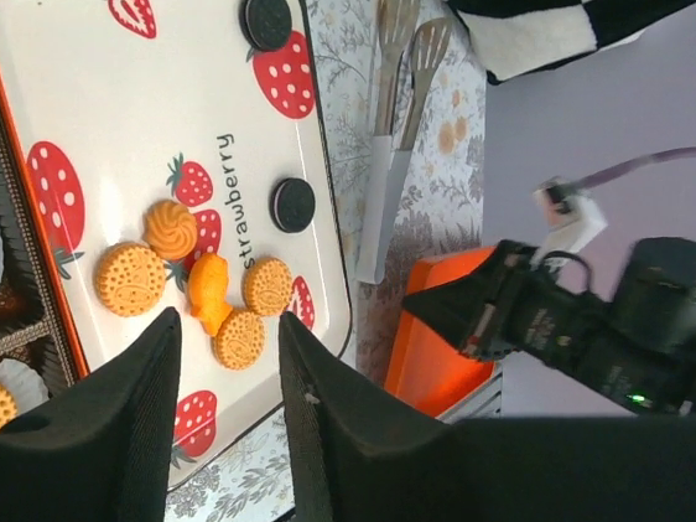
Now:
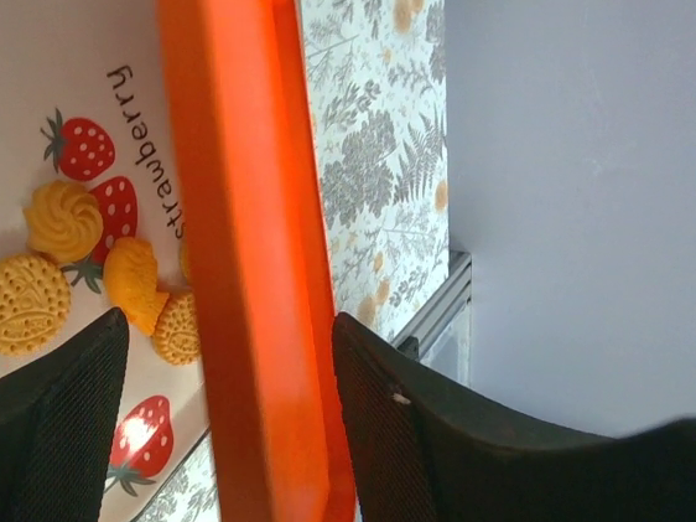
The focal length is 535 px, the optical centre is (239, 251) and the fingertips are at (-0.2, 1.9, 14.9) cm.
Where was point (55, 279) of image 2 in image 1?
[158, 267]
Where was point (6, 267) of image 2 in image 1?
[130, 248]
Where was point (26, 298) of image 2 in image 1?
[137, 274]
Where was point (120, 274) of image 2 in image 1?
[203, 277]
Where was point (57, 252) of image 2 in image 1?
[162, 250]
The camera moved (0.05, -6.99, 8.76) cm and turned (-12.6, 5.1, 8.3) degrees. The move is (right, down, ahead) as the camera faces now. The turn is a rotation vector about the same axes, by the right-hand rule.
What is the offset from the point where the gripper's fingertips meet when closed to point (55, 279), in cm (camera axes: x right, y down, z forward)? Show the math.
Same point in image 1: (158, 267)
Lens distortion: small
With the camera's turn undone = (158, 267) rotated by (12.6, -5.1, -8.3) degrees = (101, 163)
Shift in y = 163 − 279 = -116 px
Pixels from centre = 163 − 251 = -88 px
Depth = (focal length × move down − pixels from centre × move ahead) ÷ shift = (535 × (-6.99) − (-88) × 8.76) ÷ (-116) = (-3739.65 − (-770.88)) ÷ (-116) = -2968.77 ÷ (-116) = 25.6 cm
Right of the camera = (x − centre x) × depth ÷ focal length = (55 − 239) × 25.6 ÷ 535 = -8.8 cm
Down from the camera = (y − centre y) × depth ÷ focal length = (279 − 251) × 25.6 ÷ 535 = 1.3 cm
Offset = (right, down, depth) − fingertips = (-8.8, 1.3, 25.6) − (-0.2, 1.9, 14.9) = (-8.6, -0.6, 10.7) cm
If I closed now, would that point be between the fingertips? no
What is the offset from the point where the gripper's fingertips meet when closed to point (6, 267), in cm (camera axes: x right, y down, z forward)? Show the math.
Same point in image 1: (130, 248)
Lens distortion: small
With the camera's turn undone = (130, 248) rotated by (12.6, -5.1, -8.3) degrees = (68, 147)
Shift in y = 147 − 267 = -120 px
Pixels from centre = 147 − 251 = -104 px
Depth = (focal length × move down − pixels from centre × move ahead) ÷ shift = (535 × (-6.99) − (-104) × 8.76) ÷ (-120) = (-3739.65 − (-911.04)) ÷ (-120) = -2828.61 ÷ (-120) = 23.6 cm
Right of the camera = (x − centre x) × depth ÷ focal length = (6 − 239) × 23.6 ÷ 535 = -10.3 cm
Down from the camera = (y − centre y) × depth ÷ focal length = (267 − 251) × 23.6 ÷ 535 = 0.7 cm
Offset = (right, down, depth) − fingertips = (-10.3, 0.7, 23.6) − (-0.2, 1.9, 14.9) = (-10.1, -1.2, 8.7) cm
If I closed now, would that point be between the fingertips? no
